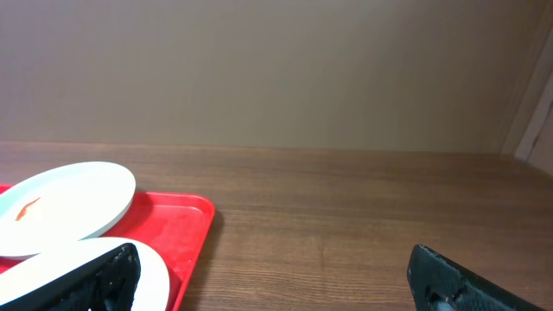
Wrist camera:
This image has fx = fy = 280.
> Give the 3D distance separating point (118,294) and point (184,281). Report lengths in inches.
8.7
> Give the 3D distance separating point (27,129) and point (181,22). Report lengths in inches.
17.2
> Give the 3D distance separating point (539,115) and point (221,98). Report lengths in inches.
25.9
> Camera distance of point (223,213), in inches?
16.2
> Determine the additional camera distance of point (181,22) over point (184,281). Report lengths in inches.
9.5
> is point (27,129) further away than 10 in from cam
yes
